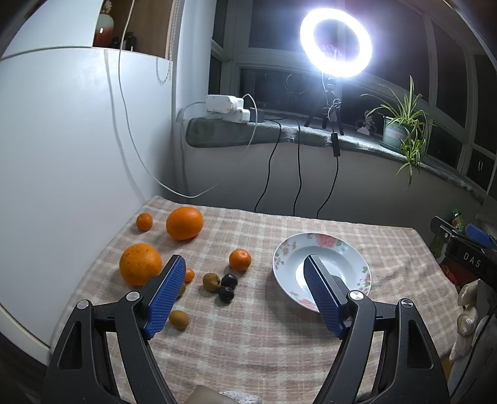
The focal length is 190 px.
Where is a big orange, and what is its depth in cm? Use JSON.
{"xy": [185, 220], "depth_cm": 34.6}
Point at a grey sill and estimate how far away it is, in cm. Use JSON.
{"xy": [204, 132], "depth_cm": 52.8}
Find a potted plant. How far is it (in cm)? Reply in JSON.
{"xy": [397, 131], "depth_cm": 46.0}
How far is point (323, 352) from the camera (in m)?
0.18
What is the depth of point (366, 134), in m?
0.92
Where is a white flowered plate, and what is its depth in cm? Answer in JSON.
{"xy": [340, 258], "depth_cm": 32.2}
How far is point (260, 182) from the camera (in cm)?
57.7
